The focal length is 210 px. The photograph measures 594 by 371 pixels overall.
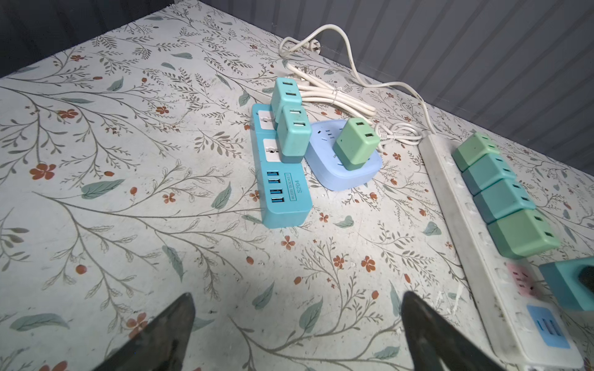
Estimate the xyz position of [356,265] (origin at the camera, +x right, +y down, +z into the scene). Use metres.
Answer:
(0.064, 0.082, 0.229)

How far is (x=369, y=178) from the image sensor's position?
0.29 m

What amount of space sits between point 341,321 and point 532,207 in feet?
0.86

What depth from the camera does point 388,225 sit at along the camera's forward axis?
271mm

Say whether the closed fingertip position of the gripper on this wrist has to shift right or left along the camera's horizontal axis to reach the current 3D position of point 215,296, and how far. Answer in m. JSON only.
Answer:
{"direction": "left", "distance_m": 0.069}

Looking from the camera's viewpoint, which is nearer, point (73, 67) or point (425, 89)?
point (73, 67)

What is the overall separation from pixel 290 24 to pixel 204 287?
0.56 m

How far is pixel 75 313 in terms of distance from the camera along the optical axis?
14.9cm

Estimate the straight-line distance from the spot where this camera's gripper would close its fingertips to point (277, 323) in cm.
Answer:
10.5

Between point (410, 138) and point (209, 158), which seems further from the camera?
point (410, 138)

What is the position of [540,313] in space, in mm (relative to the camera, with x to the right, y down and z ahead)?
(260, 128, 223)

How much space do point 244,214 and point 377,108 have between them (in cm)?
35.2

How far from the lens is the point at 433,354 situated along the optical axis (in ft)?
0.25

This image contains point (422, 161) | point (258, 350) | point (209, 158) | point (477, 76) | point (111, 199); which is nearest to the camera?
point (258, 350)

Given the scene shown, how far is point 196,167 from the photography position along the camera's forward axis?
241 mm

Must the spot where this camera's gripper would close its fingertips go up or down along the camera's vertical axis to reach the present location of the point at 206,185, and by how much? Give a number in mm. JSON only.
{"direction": "up", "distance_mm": 51}

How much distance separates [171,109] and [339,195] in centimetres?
24.7

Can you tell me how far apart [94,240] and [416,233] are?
346mm

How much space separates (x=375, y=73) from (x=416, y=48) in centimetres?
9.5

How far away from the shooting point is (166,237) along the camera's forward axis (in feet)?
0.63

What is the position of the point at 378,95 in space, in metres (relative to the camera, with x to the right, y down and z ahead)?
(0.182, -0.188, 0.466)

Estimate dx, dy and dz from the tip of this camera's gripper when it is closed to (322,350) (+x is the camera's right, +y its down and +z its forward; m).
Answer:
(0.022, 0.080, 0.083)

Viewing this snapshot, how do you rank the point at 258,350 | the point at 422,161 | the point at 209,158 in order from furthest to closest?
the point at 422,161 → the point at 209,158 → the point at 258,350

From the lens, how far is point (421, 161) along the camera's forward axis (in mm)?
371

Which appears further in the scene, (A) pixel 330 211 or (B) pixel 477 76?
(B) pixel 477 76

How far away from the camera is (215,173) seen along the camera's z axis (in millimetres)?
243

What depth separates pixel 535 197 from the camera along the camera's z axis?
0.41 m
